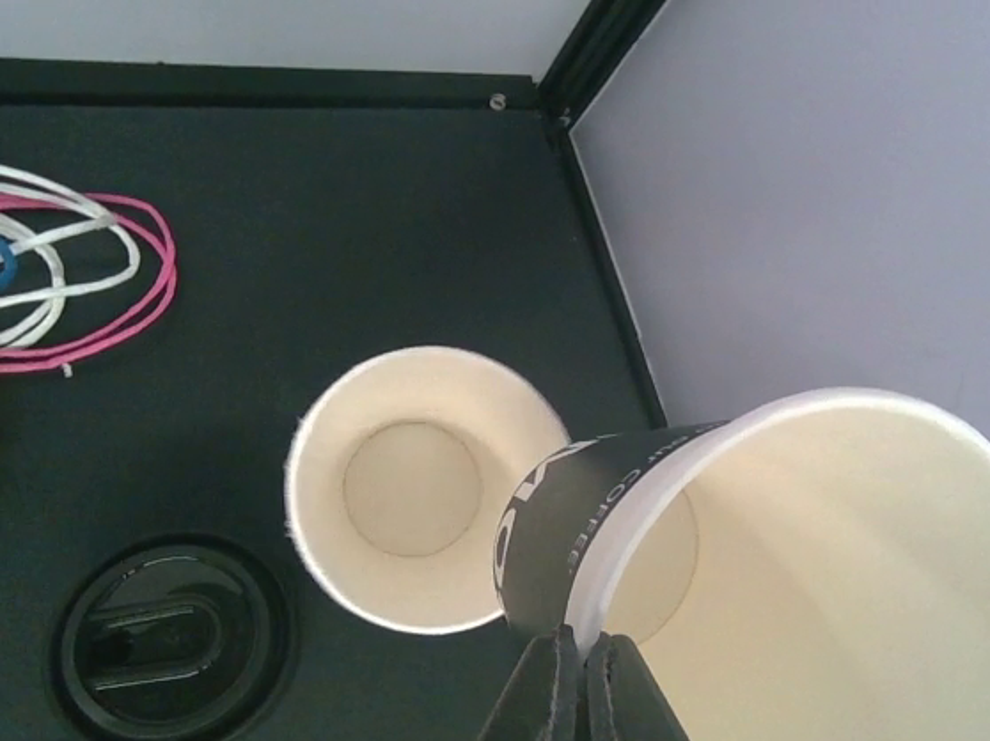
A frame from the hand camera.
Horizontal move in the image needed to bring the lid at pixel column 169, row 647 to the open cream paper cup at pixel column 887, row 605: right.
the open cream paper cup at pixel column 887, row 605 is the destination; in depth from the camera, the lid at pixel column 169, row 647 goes closer
